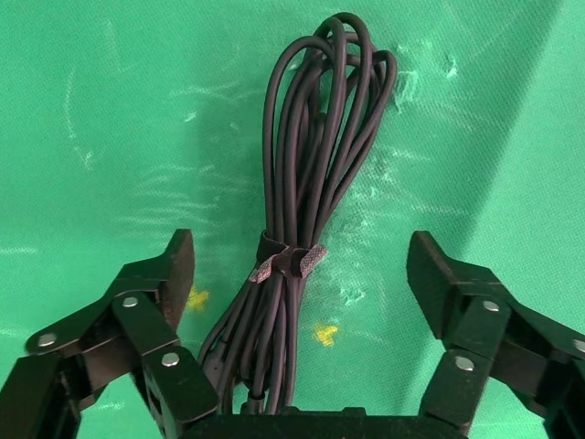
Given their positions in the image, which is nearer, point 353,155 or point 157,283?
point 157,283

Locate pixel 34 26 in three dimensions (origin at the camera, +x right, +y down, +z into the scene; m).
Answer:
(-0.102, -0.076, 0.153)

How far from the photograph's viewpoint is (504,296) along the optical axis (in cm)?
11.7

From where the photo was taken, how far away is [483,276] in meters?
0.128

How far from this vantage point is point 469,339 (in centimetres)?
9.8

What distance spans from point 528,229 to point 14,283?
0.232 meters

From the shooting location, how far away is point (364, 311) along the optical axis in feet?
0.602

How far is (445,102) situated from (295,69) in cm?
6.3

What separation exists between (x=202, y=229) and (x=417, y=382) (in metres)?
0.126

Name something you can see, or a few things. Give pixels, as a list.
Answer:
- data cable (316, 155)

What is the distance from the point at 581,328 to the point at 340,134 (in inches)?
5.81

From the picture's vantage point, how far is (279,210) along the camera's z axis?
0.158 m

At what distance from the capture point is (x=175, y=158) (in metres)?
0.166

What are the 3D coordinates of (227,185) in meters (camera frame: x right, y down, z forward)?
(-0.028, -0.015, 0.169)

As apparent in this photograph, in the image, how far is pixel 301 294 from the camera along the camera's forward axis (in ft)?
0.550

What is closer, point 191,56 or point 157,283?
point 157,283

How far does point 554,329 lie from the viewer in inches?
4.12
